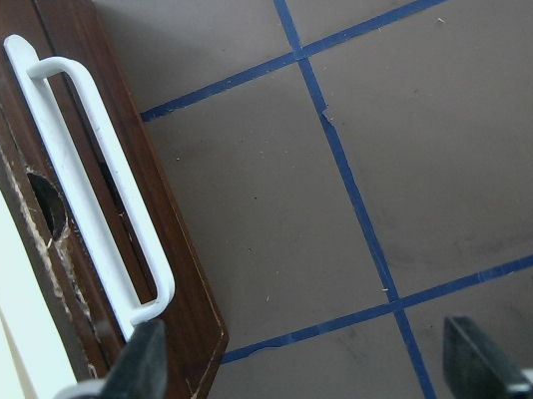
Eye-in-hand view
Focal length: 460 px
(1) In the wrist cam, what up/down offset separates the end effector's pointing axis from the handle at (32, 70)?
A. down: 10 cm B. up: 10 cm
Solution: B.
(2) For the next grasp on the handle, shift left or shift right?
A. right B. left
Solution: B.
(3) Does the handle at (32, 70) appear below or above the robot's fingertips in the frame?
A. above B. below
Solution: A.
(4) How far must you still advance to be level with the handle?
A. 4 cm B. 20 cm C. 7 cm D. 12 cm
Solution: D.
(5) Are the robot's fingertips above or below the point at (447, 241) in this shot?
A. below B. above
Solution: A.
